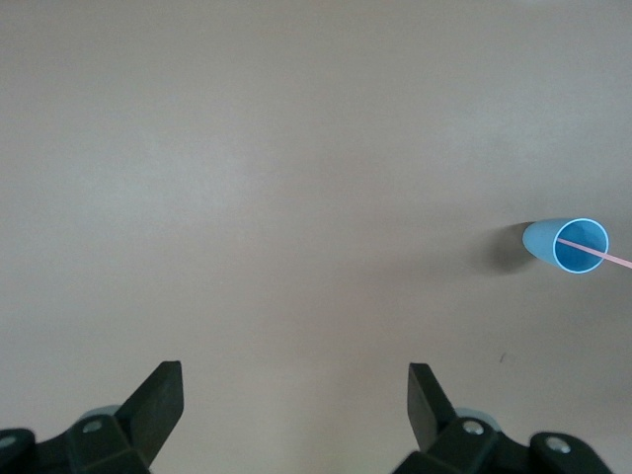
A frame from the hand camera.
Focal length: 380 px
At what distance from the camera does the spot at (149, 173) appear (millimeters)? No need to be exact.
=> 609
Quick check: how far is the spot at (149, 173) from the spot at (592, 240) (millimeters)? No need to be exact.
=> 684
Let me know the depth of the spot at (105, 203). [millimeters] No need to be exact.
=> 614
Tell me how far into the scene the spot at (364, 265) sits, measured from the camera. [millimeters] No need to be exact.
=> 631
